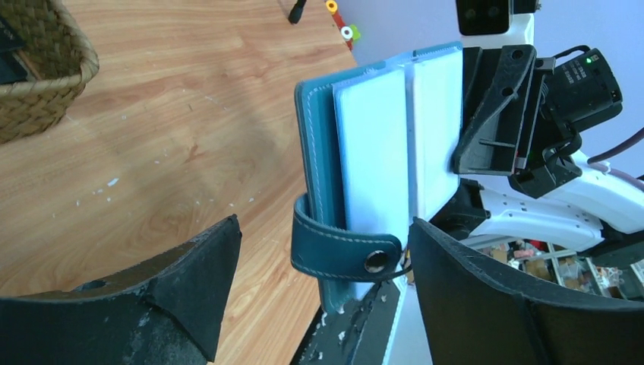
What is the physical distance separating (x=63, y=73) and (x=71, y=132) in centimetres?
3.9

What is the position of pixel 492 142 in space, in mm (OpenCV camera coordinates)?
(122, -32, 243)

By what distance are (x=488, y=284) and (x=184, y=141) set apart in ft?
0.89

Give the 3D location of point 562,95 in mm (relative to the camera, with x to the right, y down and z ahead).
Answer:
(219, -85, 304)

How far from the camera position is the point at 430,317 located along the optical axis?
0.383 feet

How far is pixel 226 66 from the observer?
363mm

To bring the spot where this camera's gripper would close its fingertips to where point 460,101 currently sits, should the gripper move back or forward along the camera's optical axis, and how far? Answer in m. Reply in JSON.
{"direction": "forward", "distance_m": 0.064}

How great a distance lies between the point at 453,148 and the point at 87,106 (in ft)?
0.84

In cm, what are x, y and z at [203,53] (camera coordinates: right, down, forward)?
(-12.9, -13.8, 34.0)

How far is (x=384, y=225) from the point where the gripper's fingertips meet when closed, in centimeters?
2.9

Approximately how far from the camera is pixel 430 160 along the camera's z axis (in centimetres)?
19.1

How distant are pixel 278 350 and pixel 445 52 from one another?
0.892 ft

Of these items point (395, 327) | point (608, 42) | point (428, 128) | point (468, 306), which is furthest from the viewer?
point (608, 42)

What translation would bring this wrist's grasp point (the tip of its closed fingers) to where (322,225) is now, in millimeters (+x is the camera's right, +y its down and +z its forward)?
(-1, -3, -32)

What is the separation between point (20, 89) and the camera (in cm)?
14.8

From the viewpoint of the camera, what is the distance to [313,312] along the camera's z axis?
0.35 m

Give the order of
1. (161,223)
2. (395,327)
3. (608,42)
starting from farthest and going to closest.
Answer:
(608,42) > (395,327) > (161,223)

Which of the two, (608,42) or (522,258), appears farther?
(522,258)

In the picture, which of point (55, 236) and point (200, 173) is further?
point (200, 173)

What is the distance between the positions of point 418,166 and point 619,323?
135 millimetres

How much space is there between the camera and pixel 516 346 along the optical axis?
65mm

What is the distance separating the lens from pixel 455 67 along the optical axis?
197mm

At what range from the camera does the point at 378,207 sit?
147mm

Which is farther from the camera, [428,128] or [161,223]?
[161,223]

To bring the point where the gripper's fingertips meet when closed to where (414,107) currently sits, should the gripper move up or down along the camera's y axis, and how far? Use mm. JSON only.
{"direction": "up", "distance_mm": 56}

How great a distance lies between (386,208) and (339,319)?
26.4 centimetres

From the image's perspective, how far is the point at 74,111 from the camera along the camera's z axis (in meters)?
0.22
